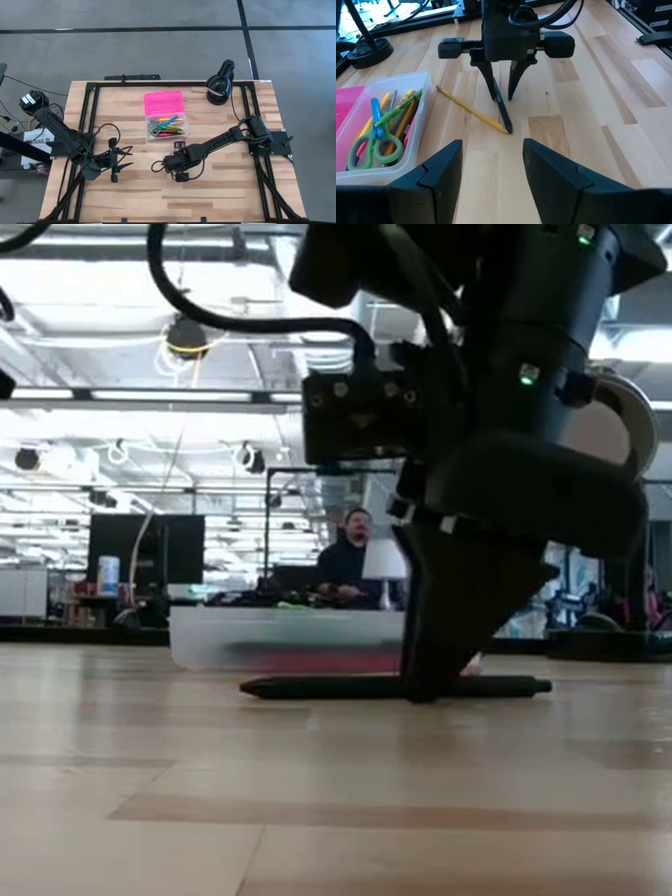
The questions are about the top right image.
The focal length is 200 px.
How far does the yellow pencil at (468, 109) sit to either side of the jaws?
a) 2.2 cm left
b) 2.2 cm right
a
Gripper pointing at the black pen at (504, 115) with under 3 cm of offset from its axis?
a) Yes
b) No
b
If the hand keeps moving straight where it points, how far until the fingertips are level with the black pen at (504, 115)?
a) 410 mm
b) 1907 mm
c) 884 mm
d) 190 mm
d
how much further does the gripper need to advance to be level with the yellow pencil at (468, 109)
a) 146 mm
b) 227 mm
b
